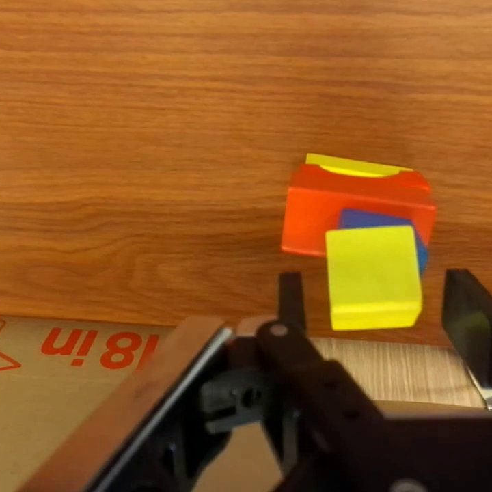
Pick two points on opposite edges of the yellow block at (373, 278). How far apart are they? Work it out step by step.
Physical size ≈ 3.0 cm
Endpoints: (329, 281), (419, 275)
Apparent size = sqrt((419 - 329)^2 + (281 - 275)^2) = 90 px
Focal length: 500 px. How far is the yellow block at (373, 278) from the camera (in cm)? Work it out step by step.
Distance = focal length * physical size / apparent size = 500 * 3.0 / 90 = 16.7 cm
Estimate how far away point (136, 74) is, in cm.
28.0
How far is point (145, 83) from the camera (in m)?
0.282
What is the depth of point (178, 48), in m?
0.274
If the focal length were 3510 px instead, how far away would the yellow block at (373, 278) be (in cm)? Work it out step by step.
Distance = focal length * physical size / apparent size = 3510 * 3.0 / 90 = 117.0 cm
